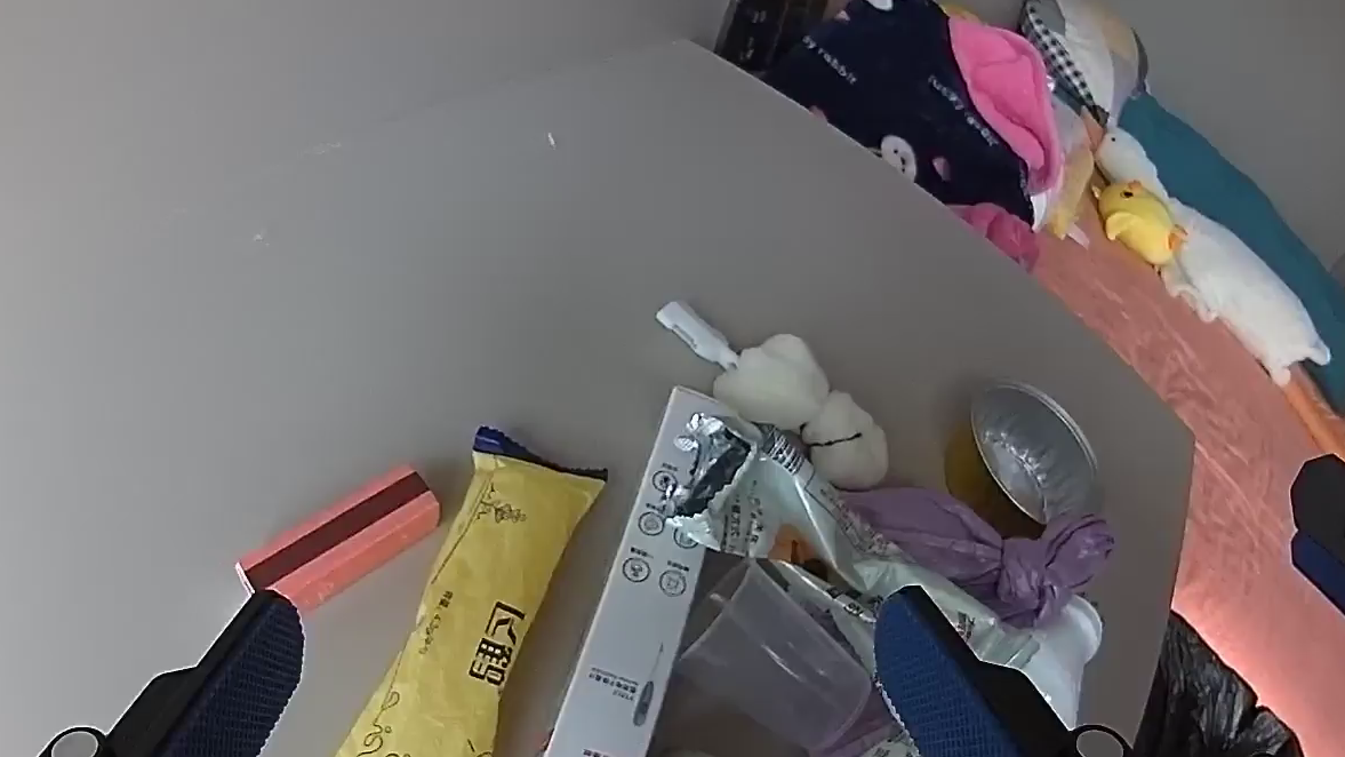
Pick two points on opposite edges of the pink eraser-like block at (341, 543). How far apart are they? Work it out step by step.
Physical span ≈ 2.4 cm
Opposite edges: (322, 510), (362, 577)
Apparent span = sqrt((362 - 322)^2 + (577 - 510)^2) = 78 px
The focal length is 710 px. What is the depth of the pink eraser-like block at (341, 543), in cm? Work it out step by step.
Depth = focal length * physical span / apparent span = 710 * 2.4 / 78 = 21.8 cm
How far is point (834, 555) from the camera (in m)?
0.21
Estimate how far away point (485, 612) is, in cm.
19.5
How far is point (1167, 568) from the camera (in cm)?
28.8
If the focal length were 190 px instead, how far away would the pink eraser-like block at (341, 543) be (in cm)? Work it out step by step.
Depth = focal length * physical span / apparent span = 190 * 2.4 / 78 = 5.8 cm
